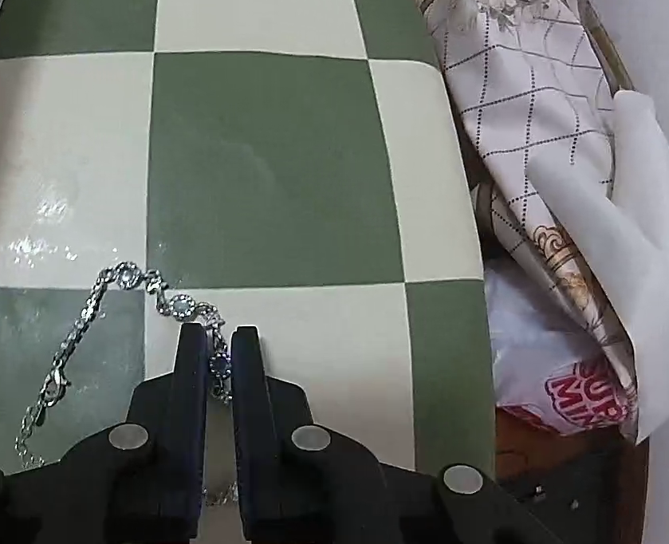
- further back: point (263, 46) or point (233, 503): Point (263, 46).
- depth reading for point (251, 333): 12.2 cm.
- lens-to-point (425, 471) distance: 13.9 cm.
